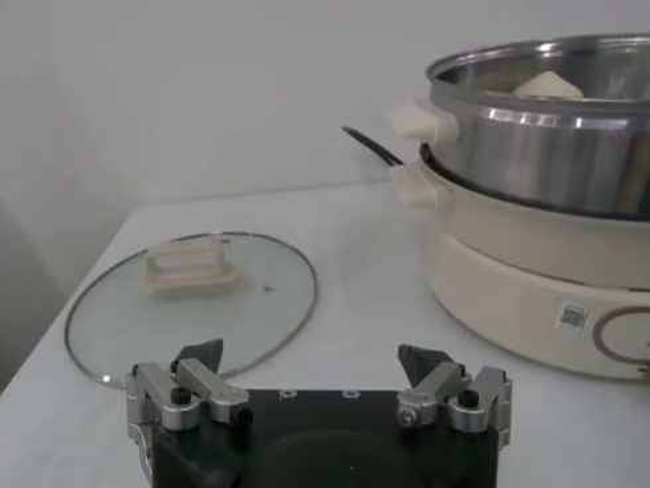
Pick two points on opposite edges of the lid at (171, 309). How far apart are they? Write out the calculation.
True size ≈ 27.9 cm
Endpoints: (67, 320), (316, 295)
Size in pixels = sqrt((316 - 67)^2 + (320 - 295)^2) = 250 px
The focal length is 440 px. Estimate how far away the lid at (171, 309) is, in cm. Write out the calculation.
Distance from the camera = focal length * true size / size in pixels = 440 * 27.9 / 250 = 49.1 cm
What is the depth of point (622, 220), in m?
0.270
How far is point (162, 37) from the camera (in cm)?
60.8
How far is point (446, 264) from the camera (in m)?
0.402
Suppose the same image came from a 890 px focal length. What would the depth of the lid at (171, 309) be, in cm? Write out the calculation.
Distance from the camera = focal length * true size / size in pixels = 890 * 27.9 / 250 = 99.3 cm
